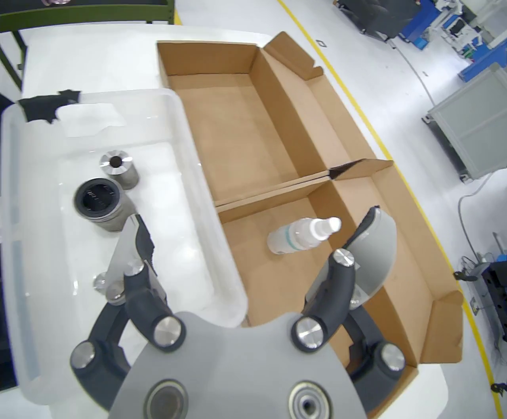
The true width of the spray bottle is 41 millimeters.
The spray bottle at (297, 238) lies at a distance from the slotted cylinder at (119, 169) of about 245 millimeters.
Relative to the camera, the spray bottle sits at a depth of 236 millimeters.
